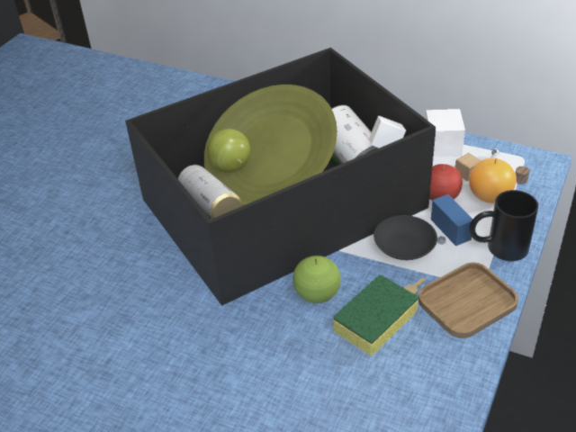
Query: What depth would a depth sensor at the camera report for the bowl at (405, 237)? Tell me briefly.
Result: Looks like 4.3 ft.
Query: Quick one: the can at (209, 192) or the cylinder at (522, 175), which is farther out from the camera? Answer in a sentence.
Result: The more distant is the cylinder.
Query: What's the straight distance from the cylinder at (522, 175) over to the surface at (411, 222)? Tell me briefly.
Result: approx 0.8 ft
